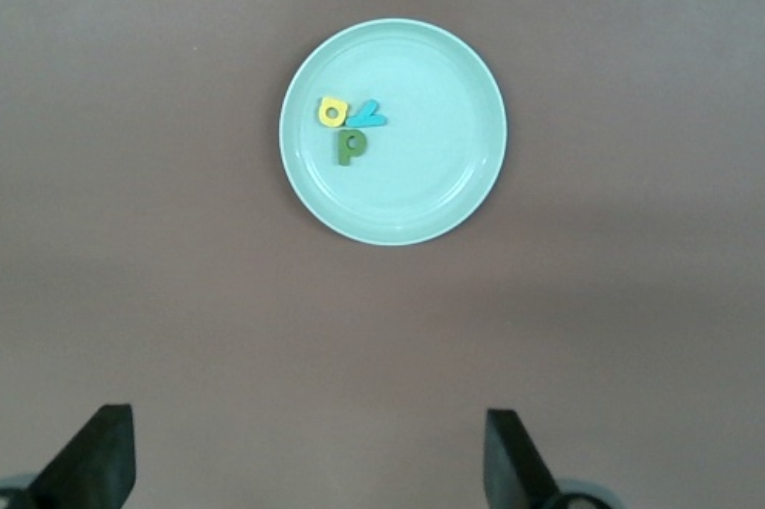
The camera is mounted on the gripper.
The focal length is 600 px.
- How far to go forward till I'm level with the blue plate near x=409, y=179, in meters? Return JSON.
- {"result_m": 0.395}
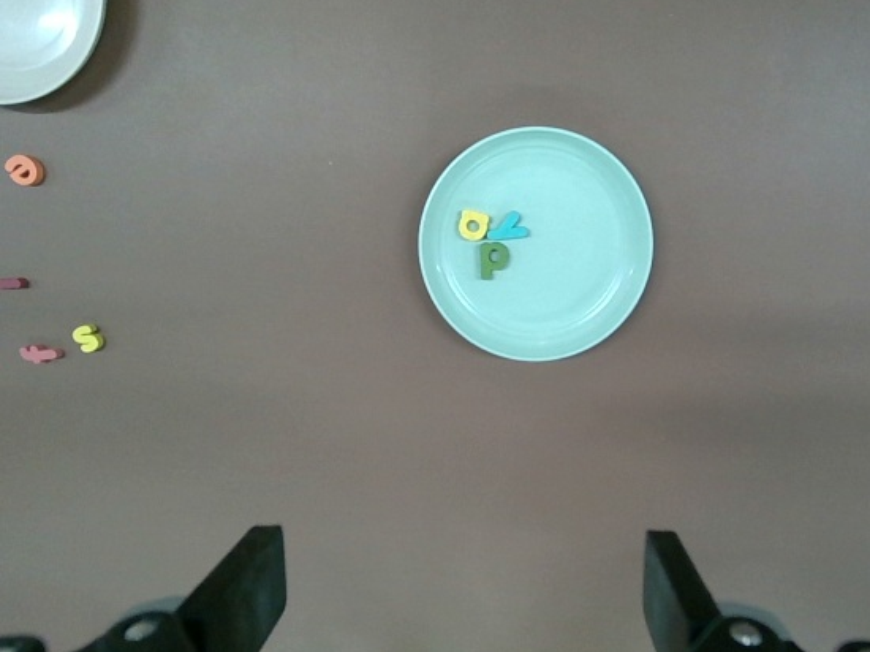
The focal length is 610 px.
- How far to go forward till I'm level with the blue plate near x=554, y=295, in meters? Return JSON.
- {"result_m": 0.393}
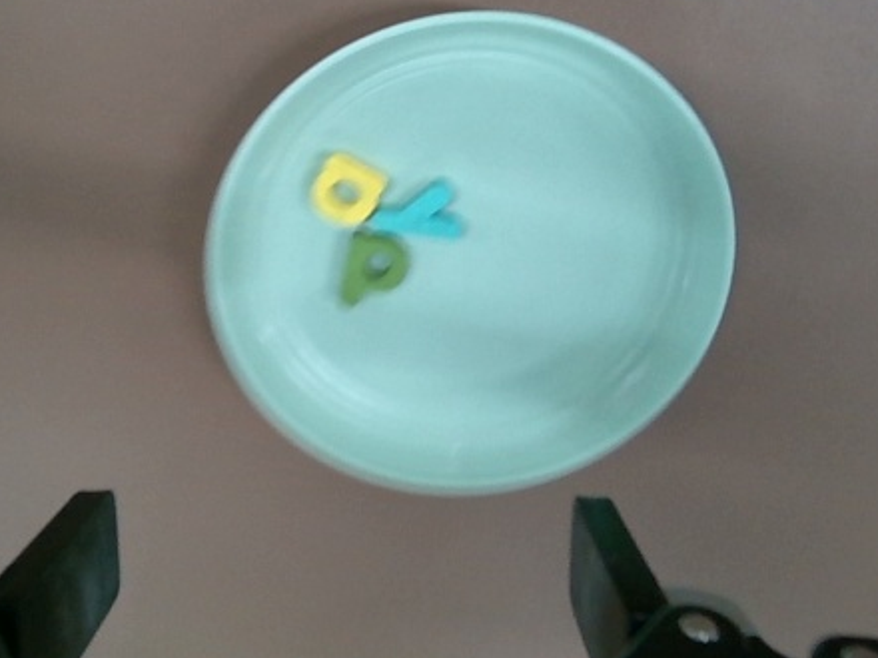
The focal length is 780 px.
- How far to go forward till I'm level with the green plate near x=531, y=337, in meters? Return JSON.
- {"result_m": 0.163}
